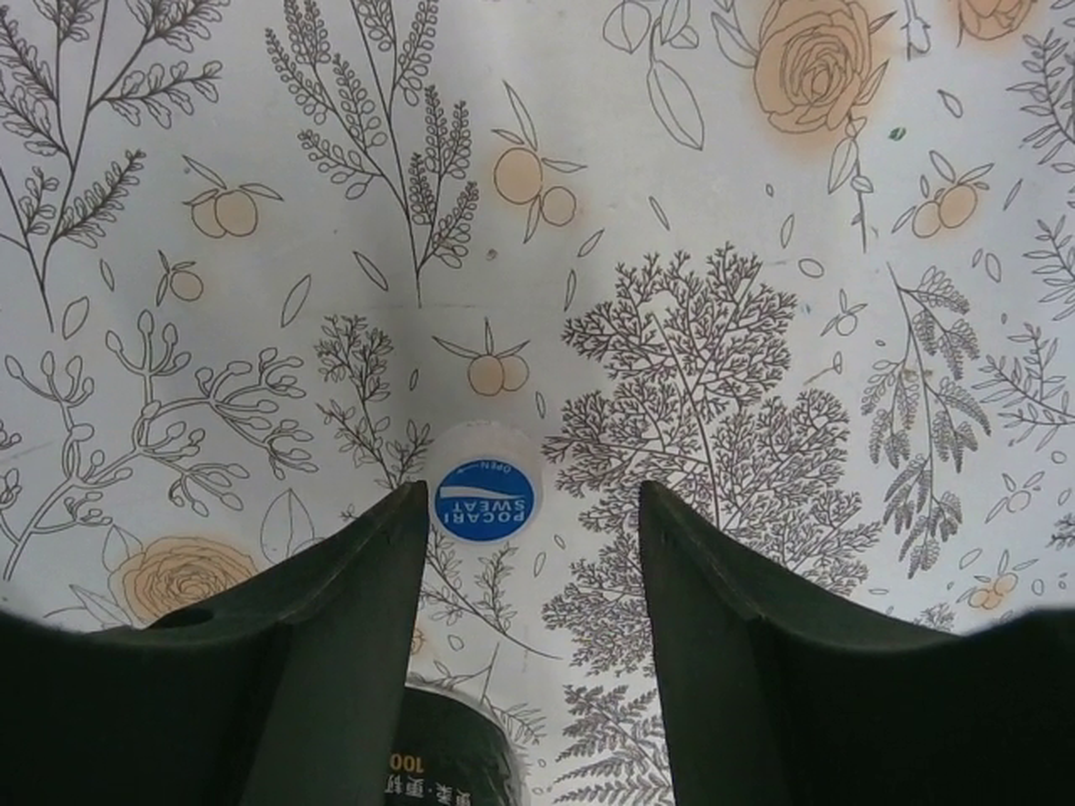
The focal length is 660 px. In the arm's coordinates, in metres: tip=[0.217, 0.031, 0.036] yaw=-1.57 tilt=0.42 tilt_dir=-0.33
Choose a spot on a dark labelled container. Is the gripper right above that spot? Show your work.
Dark labelled container: pixel (439, 746)
Going straight down, the gripper lands at: (524, 464)
Offset right in the picture ≈ -0.027 m
Offset up in the picture ≈ -0.092 m
Picture right, in the arm's axes = (cos(yaw), sin(yaw)) = (cos(-1.57), sin(-1.57)) = (0.001, -1.000)
Picture up, in the arm's axes = (-sin(yaw), cos(yaw)) = (1.000, 0.001)
Move = offset right × picture right + offset up × picture up = -0.027 × (0.001, -1.000) + (-0.092) × (1.000, 0.001) = (-0.092, 0.027) m
Target = tip + move = (0.217, 0.031) + (-0.092, 0.027) = (0.125, 0.058) m
Distance to move = √((-0.092)² + 0.027²) = 0.096 m
Lined up (within 0.02 m)? 0.096 ≥ 0.02, so no
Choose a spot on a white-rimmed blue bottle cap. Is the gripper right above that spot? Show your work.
White-rimmed blue bottle cap: pixel (484, 499)
Going straight down, the gripper lands at: (524, 464)
Offset right in the picture ≈ -0.010 m
Offset up in the picture ≈ -0.009 m
Picture right, in the arm's axes = (cos(yaw), sin(yaw)) = (cos(-1.57), sin(-1.57)) = (0.001, -1.000)
Picture up, in the arm's axes = (-sin(yaw), cos(yaw)) = (1.000, 0.001)
Move = offset right × picture right + offset up × picture up = -0.010 × (0.001, -1.000) + (-0.009) × (1.000, 0.001) = (-0.009, 0.010) m
Target = tip + move = (0.217, 0.031) + (-0.009, 0.010) = (0.208, 0.041) m
Distance to move = √((-0.009)² + 0.010²) = 0.013 m
Lined up (within 0.02 m)? 0.013 < 0.02, so yes
